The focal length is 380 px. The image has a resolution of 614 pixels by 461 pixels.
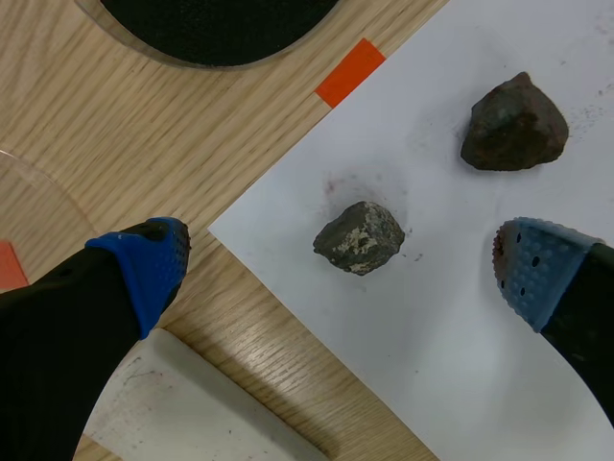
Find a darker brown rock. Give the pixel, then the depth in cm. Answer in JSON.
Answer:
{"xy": [513, 124], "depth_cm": 9.1}

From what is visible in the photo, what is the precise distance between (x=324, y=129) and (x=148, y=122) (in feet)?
0.18

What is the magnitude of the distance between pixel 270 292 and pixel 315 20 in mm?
89

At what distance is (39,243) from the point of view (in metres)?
0.14

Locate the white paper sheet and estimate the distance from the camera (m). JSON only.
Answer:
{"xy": [460, 365], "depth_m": 0.144}

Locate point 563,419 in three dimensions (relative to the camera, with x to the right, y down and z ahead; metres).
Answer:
(0.101, 0.073, 0.149)

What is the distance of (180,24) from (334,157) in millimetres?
58

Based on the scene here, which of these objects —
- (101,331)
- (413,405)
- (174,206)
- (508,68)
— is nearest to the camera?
(101,331)

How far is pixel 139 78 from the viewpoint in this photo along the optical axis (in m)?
0.11

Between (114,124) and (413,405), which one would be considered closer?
(114,124)

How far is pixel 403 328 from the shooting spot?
14.0 centimetres

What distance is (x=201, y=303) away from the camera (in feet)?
0.47

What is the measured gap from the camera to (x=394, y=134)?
11.4 centimetres

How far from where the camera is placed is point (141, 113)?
0.389ft

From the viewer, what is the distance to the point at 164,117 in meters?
0.12

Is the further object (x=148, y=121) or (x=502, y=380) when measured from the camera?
(x=502, y=380)

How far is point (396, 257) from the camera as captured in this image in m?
0.13

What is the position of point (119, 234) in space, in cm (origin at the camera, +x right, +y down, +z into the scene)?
(-4.4, -0.1, 8.7)

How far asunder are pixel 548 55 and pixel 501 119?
0.101 ft
